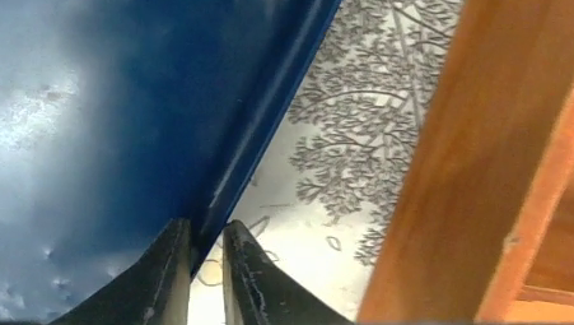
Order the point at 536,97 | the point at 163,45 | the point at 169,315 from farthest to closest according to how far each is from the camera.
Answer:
the point at 163,45 → the point at 536,97 → the point at 169,315

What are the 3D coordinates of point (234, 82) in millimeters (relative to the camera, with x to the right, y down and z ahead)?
(-14, -20, 138)

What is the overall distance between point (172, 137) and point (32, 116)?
0.119 ft

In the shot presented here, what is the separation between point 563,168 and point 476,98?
0.028 meters

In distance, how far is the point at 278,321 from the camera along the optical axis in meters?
0.079

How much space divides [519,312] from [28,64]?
15.6 cm

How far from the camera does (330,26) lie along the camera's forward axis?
0.137 metres

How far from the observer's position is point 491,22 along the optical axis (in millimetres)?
131

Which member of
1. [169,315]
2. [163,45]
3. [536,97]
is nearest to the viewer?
[169,315]

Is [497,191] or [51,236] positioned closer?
[497,191]

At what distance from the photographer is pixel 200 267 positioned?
152 millimetres

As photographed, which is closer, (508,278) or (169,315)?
(169,315)

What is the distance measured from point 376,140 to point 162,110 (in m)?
0.058

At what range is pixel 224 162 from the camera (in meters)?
0.145

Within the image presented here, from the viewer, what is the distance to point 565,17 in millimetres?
109

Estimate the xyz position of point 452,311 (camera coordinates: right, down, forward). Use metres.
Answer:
(0.035, 0.032, 0.125)

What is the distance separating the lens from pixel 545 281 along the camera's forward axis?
4.86 inches

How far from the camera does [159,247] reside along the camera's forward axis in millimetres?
113

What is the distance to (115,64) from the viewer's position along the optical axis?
0.433ft

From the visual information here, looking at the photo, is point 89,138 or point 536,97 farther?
point 89,138

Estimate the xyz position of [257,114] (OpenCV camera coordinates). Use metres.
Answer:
(-0.008, -0.012, 0.142)

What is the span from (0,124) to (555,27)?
126 millimetres
